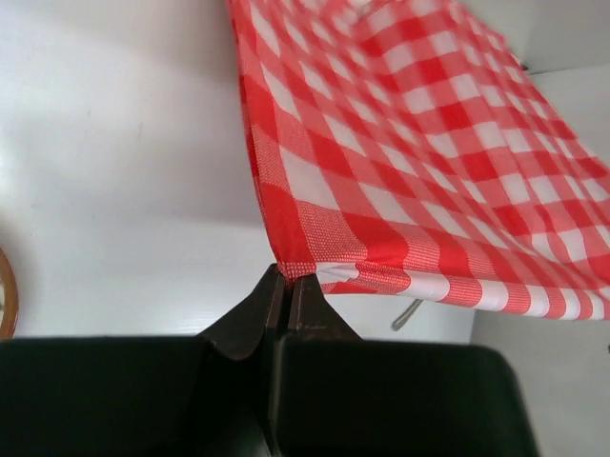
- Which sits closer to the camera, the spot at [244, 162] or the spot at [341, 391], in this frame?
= spot at [341, 391]
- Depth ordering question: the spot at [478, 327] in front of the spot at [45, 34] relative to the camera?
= No
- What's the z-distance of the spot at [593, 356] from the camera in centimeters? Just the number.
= 71.0
